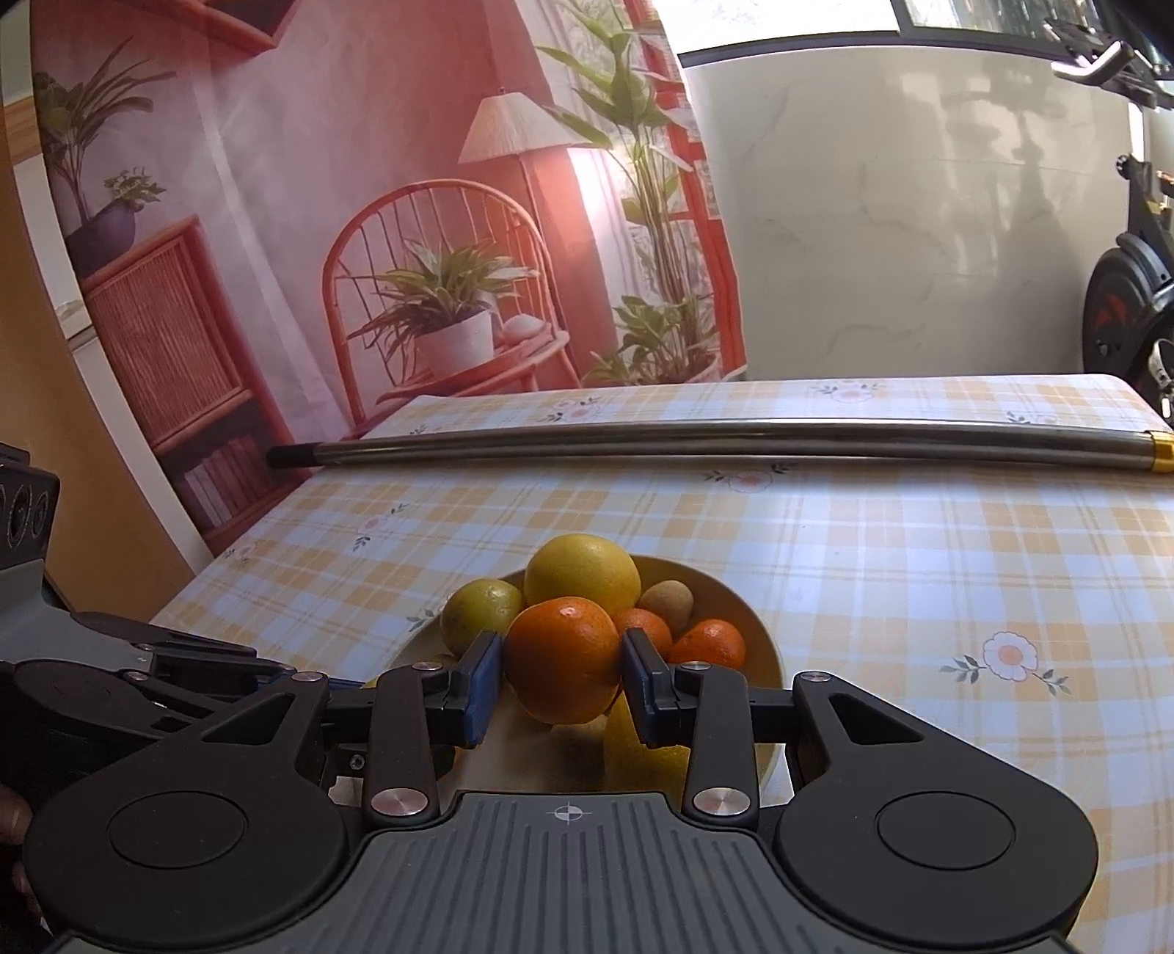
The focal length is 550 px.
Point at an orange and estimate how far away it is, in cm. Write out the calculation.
Position in the image: (560, 643)
Endpoints: (562, 596), (562, 723)
Size in the image = 723 − 596 = 127 px
Physical size ≈ 3.3 cm
Distance from the camera = focal length × physical size / size in the image = 550 × 3.3 / 127 = 14.3 cm
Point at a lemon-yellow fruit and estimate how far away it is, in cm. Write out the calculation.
Position in the image: (572, 564)
Endpoints: (527, 565), (639, 579)
Size in the image = √((639 − 527)² + (579 − 565)²) = 113 px
Physical size ≈ 5.6 cm
Distance from the camera = focal length × physical size / size in the image = 550 × 5.6 / 113 = 27.3 cm
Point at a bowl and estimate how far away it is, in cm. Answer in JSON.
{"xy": [523, 753], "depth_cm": 23.5}
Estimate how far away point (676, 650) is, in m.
0.23
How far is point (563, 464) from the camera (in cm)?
46.7
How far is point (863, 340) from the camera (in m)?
1.24
